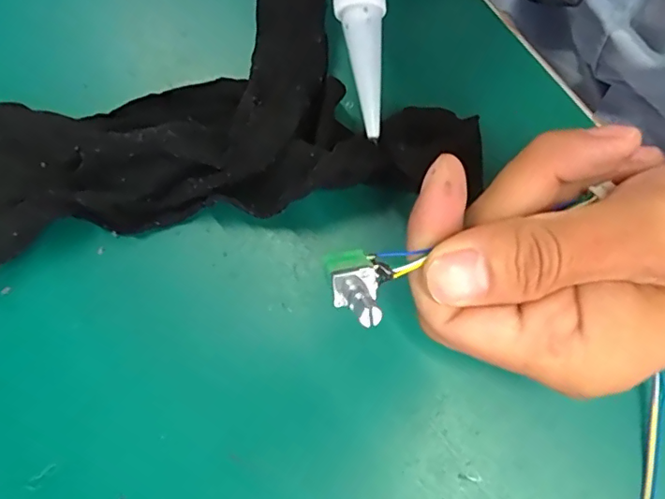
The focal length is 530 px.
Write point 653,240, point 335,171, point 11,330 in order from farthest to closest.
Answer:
point 11,330, point 335,171, point 653,240

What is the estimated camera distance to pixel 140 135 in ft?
0.691

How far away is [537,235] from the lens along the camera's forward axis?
14.0 centimetres

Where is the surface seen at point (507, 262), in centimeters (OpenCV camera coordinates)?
(4.9, 0.4, 14.1)

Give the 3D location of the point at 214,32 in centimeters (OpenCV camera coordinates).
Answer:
(-15.9, -30.1, 76.6)

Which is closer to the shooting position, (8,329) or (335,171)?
(335,171)

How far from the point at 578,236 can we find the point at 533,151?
30 millimetres

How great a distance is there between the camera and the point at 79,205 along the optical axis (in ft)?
0.731

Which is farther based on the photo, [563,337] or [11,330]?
[11,330]

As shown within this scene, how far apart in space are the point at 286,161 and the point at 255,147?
1.3cm

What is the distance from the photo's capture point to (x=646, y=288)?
0.135 metres

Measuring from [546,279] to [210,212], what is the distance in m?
0.147

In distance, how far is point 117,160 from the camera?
218mm

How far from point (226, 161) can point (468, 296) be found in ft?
0.370

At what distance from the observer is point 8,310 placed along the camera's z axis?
23.4cm

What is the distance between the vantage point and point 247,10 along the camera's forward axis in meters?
0.799

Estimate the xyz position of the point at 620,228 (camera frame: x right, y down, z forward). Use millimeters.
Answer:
(77, -6, 133)

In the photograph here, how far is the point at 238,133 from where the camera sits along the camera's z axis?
212mm

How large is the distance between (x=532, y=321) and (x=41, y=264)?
199 mm

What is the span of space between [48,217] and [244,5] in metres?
0.664

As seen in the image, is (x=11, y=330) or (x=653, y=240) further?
(x=11, y=330)

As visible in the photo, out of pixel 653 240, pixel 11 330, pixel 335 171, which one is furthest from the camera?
pixel 11 330

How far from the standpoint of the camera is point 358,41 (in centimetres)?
14.2
